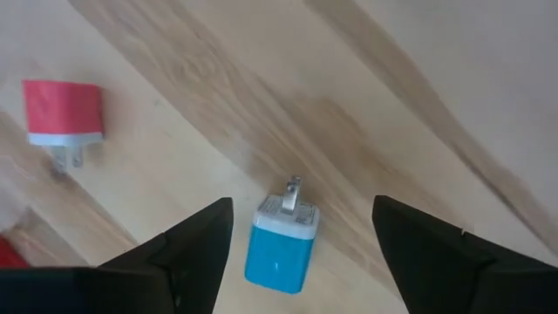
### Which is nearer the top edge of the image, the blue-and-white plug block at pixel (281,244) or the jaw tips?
the jaw tips

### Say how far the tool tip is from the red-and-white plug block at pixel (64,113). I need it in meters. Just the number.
0.148

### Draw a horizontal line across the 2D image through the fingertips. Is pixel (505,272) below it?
yes

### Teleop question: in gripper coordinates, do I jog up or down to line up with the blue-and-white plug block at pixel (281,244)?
down

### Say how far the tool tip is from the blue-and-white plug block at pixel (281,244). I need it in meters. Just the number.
0.051

